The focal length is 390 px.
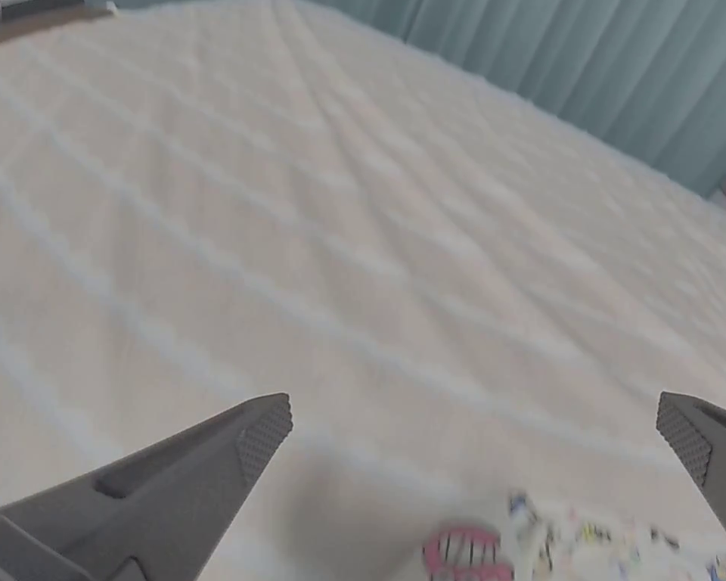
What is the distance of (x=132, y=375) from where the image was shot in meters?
0.23

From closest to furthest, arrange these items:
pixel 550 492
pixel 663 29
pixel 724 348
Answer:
pixel 550 492, pixel 724 348, pixel 663 29

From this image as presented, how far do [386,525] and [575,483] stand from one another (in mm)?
135

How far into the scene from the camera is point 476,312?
32.8cm

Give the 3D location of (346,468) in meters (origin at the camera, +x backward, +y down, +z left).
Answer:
(-0.225, 0.102, 0.013)

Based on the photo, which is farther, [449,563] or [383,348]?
[383,348]

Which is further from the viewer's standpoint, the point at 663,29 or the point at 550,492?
the point at 663,29

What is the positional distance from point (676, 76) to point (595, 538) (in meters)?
1.31

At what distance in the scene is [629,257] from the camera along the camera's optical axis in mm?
459

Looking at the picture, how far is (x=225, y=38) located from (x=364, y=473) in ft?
2.16

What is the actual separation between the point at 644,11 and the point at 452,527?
52.08 inches

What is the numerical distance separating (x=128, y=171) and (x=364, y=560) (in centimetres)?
34.1

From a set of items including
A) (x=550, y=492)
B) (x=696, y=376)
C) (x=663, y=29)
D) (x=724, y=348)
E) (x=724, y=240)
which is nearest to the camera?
(x=550, y=492)

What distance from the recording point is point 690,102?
0.86 meters

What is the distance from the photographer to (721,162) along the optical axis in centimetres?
97.8

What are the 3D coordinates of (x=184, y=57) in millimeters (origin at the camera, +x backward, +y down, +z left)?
(-493, -312, 274)

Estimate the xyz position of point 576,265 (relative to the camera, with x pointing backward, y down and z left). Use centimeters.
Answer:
(-41.2, -2.3, -24.6)

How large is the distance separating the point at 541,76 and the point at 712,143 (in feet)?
2.19

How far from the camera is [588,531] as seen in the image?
0.22m

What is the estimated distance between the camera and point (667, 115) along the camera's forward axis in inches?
36.23

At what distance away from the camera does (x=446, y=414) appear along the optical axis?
0.854 feet

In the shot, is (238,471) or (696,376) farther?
(696,376)

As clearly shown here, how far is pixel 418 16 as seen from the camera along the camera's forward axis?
1.04m
